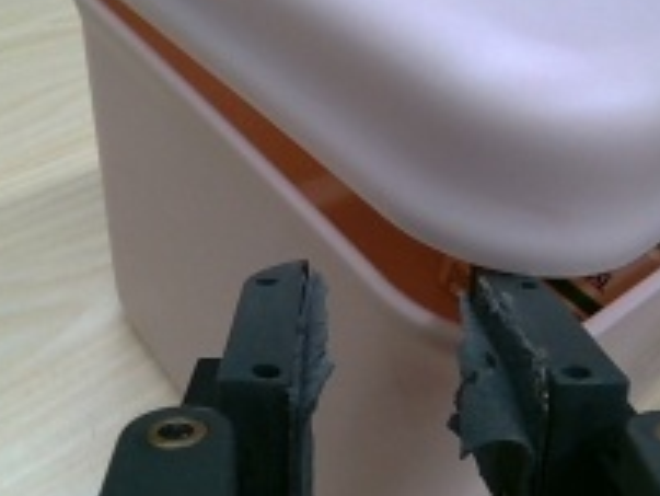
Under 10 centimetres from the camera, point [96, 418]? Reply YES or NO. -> NO
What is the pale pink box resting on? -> A light wood-grain surface
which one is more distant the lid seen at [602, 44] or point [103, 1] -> point [103, 1]
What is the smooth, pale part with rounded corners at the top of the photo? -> The box's lid
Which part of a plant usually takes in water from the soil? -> The roots
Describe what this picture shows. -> A robot gripper with two dark, worn fingers is at the corner of a pale pink box whose lid is slightly open, on a light wood-grain surface.
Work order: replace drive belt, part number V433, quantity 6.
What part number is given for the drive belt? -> V433
